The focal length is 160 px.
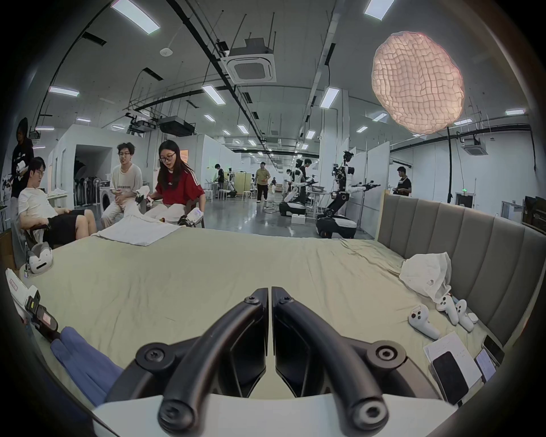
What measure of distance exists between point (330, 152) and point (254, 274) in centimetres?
608.0

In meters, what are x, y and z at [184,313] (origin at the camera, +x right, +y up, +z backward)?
(-0.229, -0.244, -0.332)

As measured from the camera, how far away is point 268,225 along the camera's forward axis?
330.8cm

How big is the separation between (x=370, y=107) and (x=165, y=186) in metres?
7.887

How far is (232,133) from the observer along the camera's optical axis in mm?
7051

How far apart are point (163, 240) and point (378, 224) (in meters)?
1.428

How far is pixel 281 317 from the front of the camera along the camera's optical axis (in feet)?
0.244

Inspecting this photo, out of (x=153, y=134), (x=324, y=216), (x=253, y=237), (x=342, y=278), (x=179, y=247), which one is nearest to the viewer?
(x=342, y=278)

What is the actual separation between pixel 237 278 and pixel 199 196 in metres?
1.151

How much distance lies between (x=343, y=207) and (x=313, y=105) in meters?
4.525

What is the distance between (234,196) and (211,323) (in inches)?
270.67

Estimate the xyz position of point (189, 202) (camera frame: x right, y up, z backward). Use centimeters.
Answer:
(-79.3, 15.8, -139.5)

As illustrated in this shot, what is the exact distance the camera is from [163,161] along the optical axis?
1168 millimetres

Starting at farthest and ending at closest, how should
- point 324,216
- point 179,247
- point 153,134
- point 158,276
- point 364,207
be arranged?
point 153,134 > point 364,207 > point 324,216 > point 179,247 > point 158,276

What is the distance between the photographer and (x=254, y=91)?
5.274 metres

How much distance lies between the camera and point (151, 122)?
505.6cm

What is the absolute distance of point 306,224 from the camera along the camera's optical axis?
345.9 cm

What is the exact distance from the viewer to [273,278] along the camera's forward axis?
559 mm

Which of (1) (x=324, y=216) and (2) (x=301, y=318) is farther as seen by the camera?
(1) (x=324, y=216)

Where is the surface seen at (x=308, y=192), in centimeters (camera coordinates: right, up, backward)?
(95.1, 71.9, -426.1)

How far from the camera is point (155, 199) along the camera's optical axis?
1.378 meters

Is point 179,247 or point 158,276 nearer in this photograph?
point 158,276

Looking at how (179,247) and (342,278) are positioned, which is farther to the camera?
(179,247)
